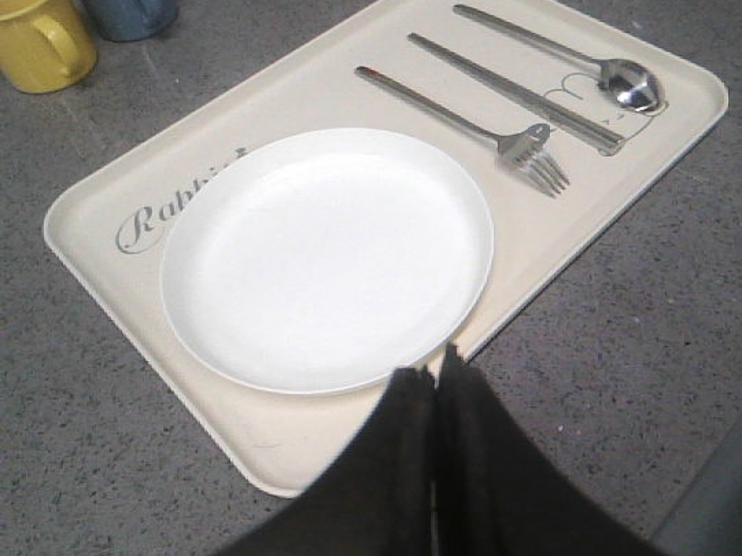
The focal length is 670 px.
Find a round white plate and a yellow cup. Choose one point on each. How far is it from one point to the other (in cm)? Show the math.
Round white plate: at (327, 261), depth: about 38.6 cm
Yellow cup: at (47, 48), depth: about 47.5 cm
Gap in the image plane: about 25.7 cm
Depth gap = 47.5 - 38.6 = 8.9 cm
Straight-line distance = sqrt(gap in the image plane^2 + depth gap^2) = sqrt(25.7^2 + 8.9^2) = 27.2 cm
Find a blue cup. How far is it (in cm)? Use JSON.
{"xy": [129, 0], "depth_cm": 50.8}
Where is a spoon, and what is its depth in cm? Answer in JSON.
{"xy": [635, 89], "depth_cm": 45.0}
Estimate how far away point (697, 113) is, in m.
0.441
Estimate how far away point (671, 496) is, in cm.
30.1
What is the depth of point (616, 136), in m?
0.434
